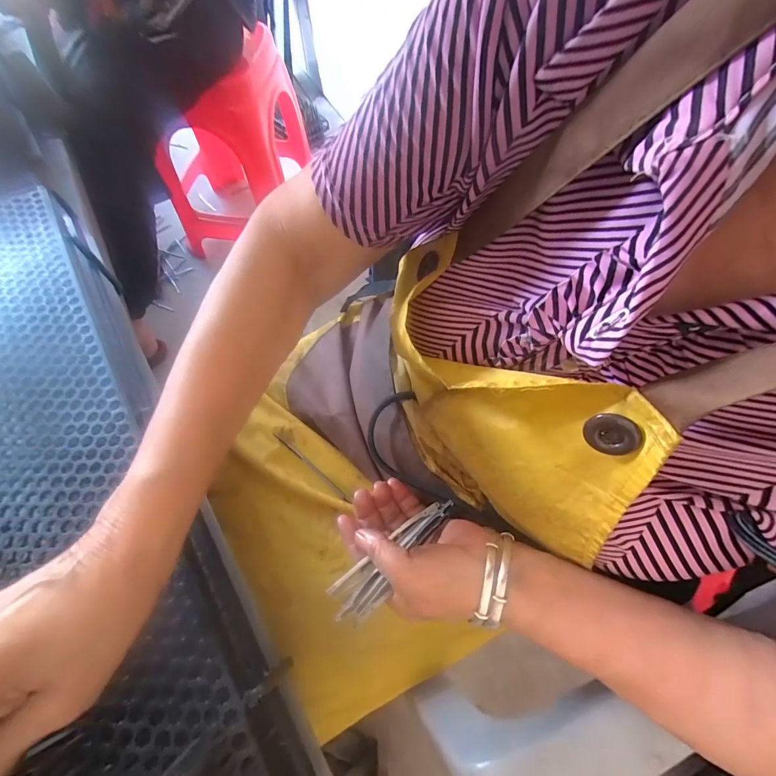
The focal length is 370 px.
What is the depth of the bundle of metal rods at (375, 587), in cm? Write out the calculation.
Endpoints: (336, 614), (449, 516)
Physical size ≈ 11.2 cm
Apparent size = √((449 − 336)² + (614 − 516)²) = 150 px
Depth = focal length × physical size / apparent size = 370 × 11.2 / 150 = 27.6 cm
